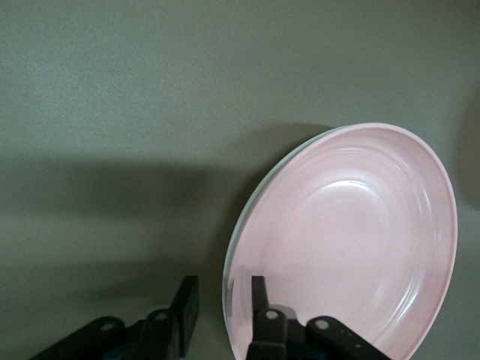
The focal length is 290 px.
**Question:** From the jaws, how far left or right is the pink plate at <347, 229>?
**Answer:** right 3.5 inches

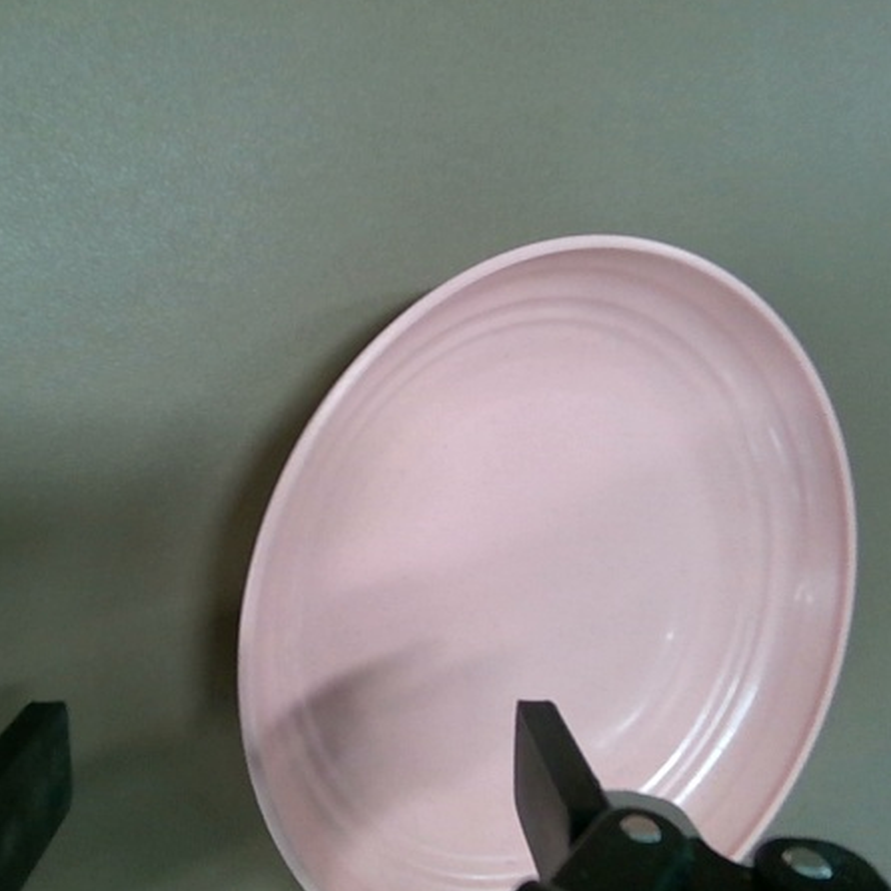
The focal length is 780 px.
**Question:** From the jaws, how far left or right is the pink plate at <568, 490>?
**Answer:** right 3.0 inches

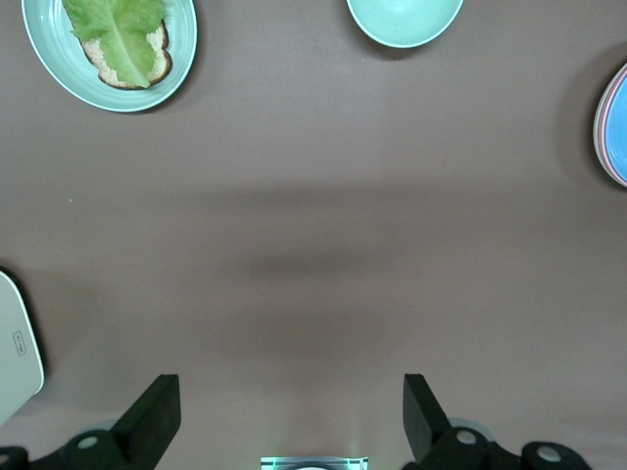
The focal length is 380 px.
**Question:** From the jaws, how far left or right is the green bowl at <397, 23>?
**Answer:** right 4.2 inches

